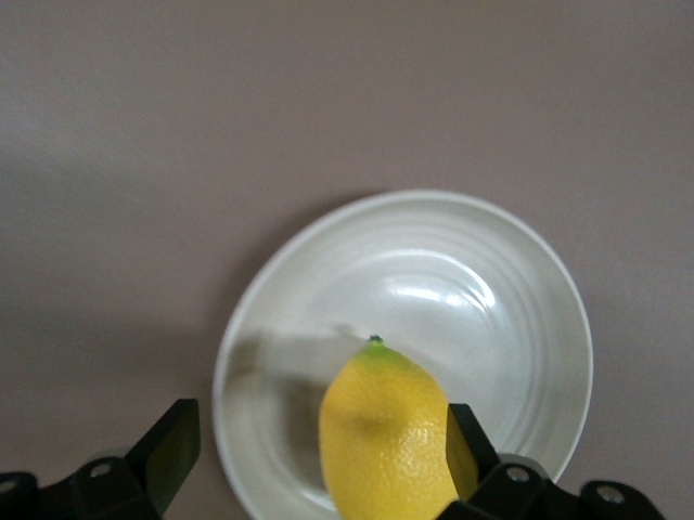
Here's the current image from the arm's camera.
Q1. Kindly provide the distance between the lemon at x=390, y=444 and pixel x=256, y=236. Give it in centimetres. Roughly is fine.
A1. 12

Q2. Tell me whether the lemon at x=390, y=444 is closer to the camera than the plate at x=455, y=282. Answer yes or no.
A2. yes

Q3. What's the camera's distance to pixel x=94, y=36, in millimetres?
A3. 186

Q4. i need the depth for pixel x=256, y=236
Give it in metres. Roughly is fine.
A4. 0.21

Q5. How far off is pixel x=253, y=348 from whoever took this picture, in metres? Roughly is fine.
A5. 0.20

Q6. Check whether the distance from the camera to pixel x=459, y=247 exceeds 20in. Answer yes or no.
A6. no

